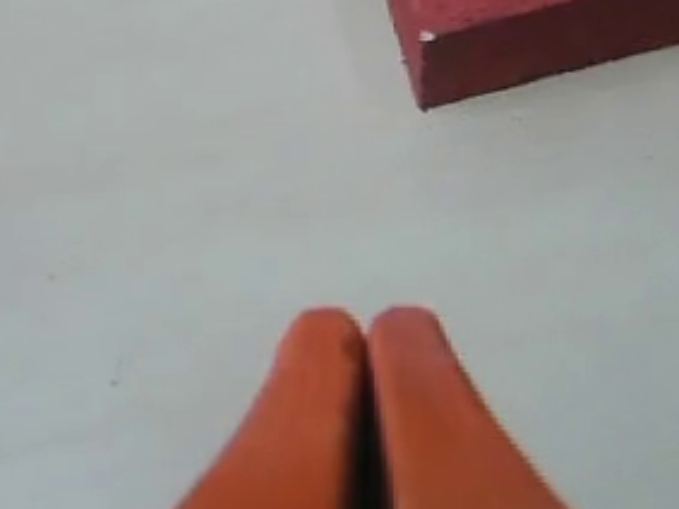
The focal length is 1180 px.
The distance between the lens and the spot at x=387, y=104 is forty-two centimetres.
The z-distance from the camera to the spot at x=404, y=464 is nine centimetres.
Of the spot at x=296, y=87 and the spot at x=605, y=490, the more distant from the viewpoint is the spot at x=296, y=87.
The depth of the spot at x=649, y=433 is thirty-seven centimetres.
The picture puts the spot at x=224, y=368 at a depth of thirty-nine centimetres.
